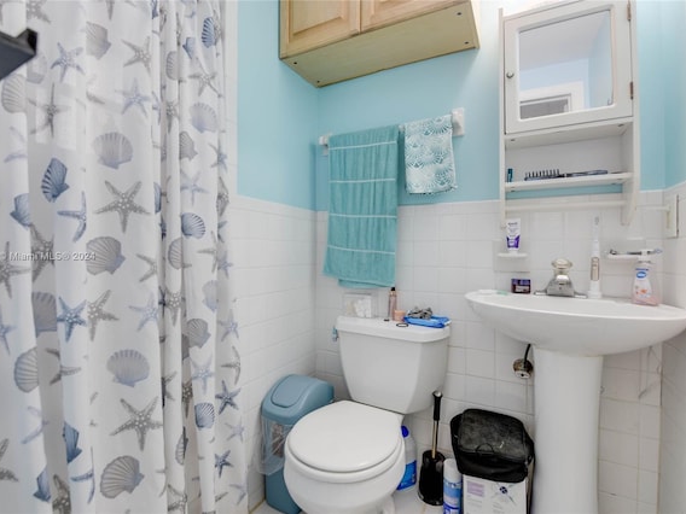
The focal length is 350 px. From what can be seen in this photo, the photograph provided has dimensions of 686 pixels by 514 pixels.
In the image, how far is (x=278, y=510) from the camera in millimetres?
1438

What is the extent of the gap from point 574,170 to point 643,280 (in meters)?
0.47

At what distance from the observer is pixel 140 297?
865 mm

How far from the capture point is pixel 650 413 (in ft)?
4.32

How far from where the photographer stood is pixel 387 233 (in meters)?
1.65

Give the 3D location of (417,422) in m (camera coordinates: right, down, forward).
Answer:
(0.34, 0.78, 1.64)

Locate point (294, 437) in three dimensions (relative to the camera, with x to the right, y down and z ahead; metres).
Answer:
(-0.17, 0.62, 1.18)

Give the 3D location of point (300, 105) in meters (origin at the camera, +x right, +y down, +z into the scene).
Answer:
(-0.22, -0.77, 1.76)

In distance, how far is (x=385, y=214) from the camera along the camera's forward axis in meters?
1.65

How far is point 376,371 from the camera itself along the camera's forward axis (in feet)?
4.93

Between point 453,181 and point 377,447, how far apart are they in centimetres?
108

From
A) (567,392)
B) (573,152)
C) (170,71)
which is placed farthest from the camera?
(573,152)

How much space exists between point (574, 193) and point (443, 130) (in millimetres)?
574

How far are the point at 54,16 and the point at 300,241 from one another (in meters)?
1.20

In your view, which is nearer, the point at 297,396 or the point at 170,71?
the point at 170,71

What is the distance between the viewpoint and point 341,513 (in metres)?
1.03

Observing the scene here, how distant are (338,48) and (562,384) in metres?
1.60

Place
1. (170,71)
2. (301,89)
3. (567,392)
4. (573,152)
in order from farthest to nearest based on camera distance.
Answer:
1. (301,89)
2. (573,152)
3. (567,392)
4. (170,71)

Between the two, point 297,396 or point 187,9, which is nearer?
point 187,9

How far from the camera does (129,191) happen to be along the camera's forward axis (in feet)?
2.83

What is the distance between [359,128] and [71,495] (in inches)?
68.3

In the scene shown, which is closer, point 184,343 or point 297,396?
point 184,343

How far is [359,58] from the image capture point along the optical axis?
164cm
